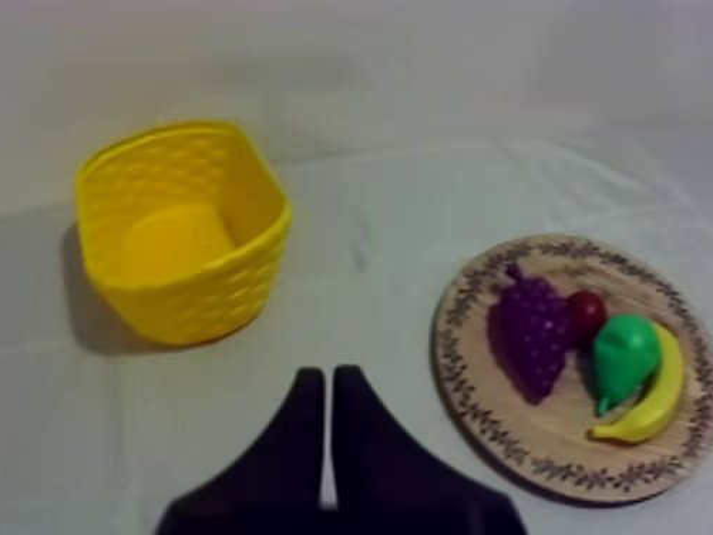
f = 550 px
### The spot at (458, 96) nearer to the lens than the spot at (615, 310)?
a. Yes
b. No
b.

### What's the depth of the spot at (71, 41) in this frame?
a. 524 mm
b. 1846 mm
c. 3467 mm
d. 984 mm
a.

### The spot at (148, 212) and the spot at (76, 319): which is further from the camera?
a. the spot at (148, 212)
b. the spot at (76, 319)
a.

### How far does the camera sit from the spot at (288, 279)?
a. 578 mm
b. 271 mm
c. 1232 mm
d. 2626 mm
a.

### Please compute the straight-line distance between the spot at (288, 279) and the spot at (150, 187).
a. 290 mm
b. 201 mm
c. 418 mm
b.

